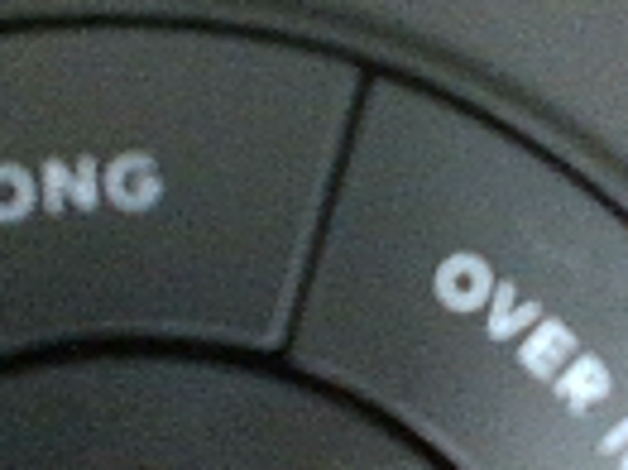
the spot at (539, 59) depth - 6.5 cm
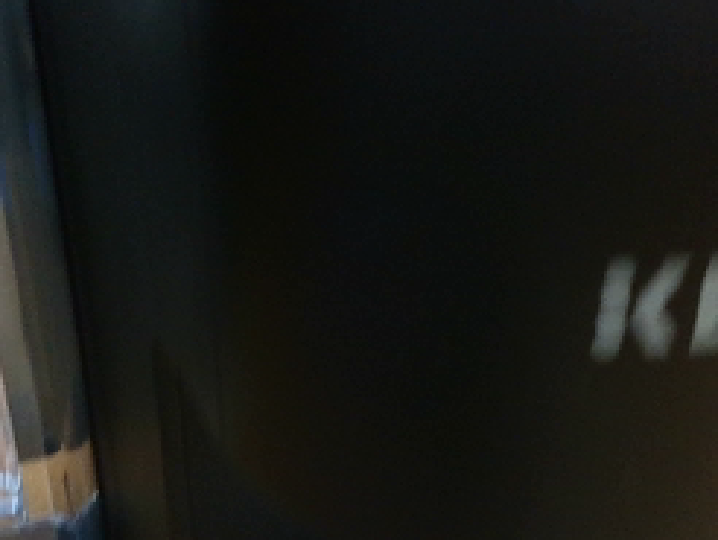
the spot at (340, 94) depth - 10.4 cm
